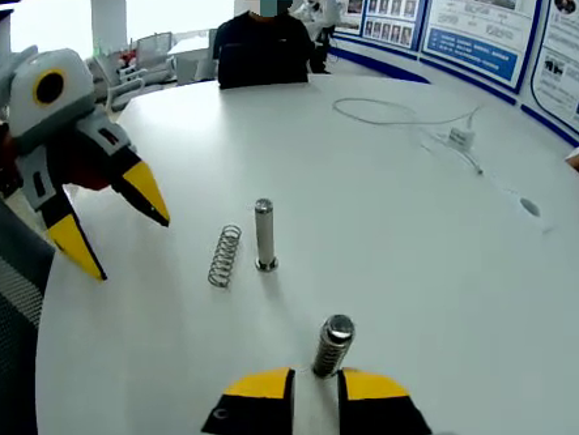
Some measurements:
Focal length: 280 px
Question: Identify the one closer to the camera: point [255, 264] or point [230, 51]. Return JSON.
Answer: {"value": "point [255, 264]"}

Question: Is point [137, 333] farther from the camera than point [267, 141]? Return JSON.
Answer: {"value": false}

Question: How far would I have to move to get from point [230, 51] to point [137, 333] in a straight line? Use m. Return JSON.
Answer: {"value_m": 0.604}

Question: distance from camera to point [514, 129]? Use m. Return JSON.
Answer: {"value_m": 0.629}

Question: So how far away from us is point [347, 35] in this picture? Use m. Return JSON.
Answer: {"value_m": 3.380}

